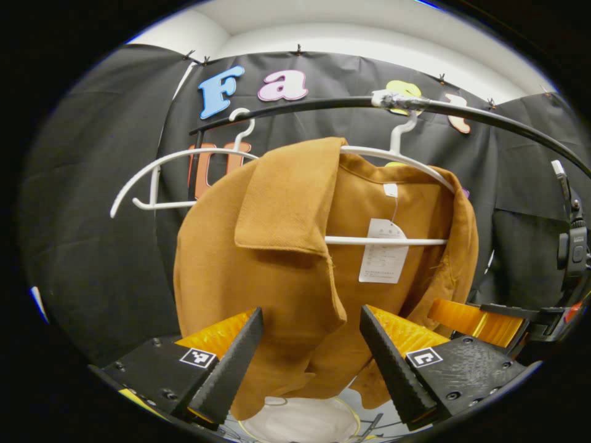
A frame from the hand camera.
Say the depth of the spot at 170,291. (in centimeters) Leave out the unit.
88

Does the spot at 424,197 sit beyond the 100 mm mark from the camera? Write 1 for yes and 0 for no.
1

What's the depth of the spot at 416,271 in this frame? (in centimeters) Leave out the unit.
19

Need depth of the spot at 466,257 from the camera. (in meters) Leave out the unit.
0.16

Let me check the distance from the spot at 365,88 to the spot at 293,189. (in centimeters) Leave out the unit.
81

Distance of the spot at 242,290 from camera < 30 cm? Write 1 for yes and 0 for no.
1

